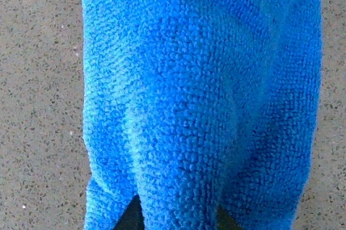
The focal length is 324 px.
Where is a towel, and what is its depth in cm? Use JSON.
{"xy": [204, 86], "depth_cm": 8.1}
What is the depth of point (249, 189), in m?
0.105
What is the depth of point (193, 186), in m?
0.074
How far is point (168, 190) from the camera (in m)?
0.075
